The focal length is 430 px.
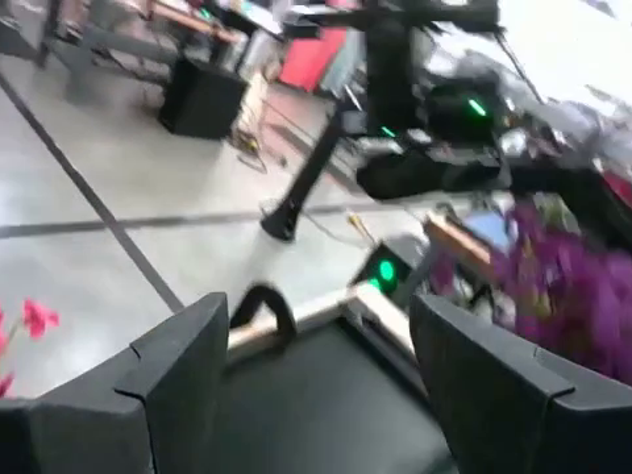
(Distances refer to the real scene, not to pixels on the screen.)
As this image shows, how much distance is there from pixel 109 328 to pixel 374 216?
9.337 feet

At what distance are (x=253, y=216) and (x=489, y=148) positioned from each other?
2.452 metres

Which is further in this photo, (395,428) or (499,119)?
(395,428)

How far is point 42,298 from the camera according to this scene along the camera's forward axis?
57.79 inches

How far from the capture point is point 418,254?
86.53 inches

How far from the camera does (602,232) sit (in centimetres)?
43.0

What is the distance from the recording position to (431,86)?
42.2cm

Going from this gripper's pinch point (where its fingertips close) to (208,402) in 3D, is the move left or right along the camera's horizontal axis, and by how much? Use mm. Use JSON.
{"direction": "left", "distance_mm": 24}

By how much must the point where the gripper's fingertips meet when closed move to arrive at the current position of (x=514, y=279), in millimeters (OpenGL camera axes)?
(144, -12, -216)

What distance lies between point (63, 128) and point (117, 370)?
2.969 meters

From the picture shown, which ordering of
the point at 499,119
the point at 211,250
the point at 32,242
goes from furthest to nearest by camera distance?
the point at 211,250 > the point at 32,242 > the point at 499,119

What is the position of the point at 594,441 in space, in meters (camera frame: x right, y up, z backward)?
(0.034, -0.025, -0.054)

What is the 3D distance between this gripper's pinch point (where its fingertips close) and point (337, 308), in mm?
598

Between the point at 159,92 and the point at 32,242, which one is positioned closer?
the point at 32,242

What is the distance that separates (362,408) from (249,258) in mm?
1891

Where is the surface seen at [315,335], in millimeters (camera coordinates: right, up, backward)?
(-2, -146, -636)

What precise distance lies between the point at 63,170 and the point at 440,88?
2.293 m

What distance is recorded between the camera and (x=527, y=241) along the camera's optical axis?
339 millimetres

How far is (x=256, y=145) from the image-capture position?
3.931m

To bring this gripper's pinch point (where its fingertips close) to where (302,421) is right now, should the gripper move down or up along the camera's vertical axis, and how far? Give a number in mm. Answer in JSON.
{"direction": "down", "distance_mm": 193}

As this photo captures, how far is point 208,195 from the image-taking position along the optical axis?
274.8 cm

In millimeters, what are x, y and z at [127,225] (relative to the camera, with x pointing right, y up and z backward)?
(-943, 57, -2061)

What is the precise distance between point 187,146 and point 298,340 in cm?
289.7

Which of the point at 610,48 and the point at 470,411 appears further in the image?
the point at 610,48

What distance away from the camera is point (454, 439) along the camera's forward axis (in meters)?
0.087

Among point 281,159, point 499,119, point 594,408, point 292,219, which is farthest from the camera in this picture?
point 281,159

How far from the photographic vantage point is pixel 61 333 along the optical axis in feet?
4.554
